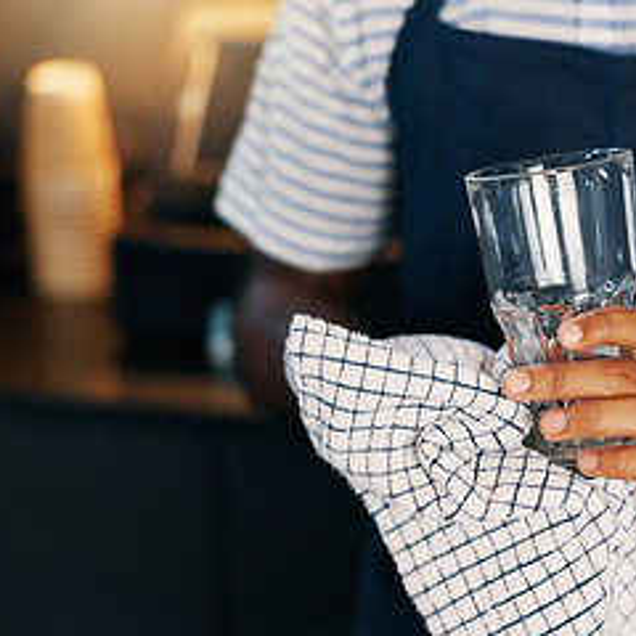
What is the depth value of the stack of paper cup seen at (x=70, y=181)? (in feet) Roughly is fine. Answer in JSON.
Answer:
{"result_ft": 6}
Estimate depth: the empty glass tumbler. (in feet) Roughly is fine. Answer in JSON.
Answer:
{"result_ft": 3}
